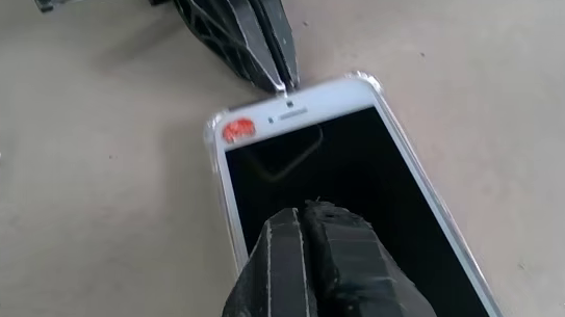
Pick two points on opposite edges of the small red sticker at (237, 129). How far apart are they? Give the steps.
Real size ≈ 1.1 cm
Opposite edges: (222, 135), (254, 124)
Size in pixels = √((254 − 222)² + (135 − 124)²) = 34 px
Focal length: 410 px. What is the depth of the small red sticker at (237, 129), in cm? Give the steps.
Depth = focal length × real size / size in pixels = 410 × 1.1 / 34 = 13.3 cm
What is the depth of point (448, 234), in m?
0.11
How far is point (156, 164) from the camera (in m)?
0.14
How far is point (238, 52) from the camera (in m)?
0.14
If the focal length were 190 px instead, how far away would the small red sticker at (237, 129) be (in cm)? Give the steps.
Depth = focal length × real size / size in pixels = 190 × 1.1 / 34 = 6.1 cm
